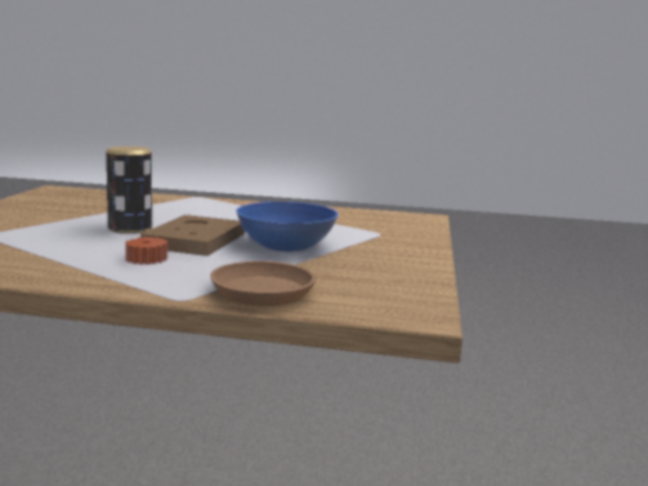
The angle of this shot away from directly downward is 75°.
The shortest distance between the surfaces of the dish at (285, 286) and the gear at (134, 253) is 10.4cm.
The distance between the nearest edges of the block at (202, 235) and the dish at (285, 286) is 9.7cm.
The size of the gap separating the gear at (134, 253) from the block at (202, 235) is 1.8cm.
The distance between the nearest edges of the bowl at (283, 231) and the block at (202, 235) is 1.6cm.
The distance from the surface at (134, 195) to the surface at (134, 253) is 16.0cm.
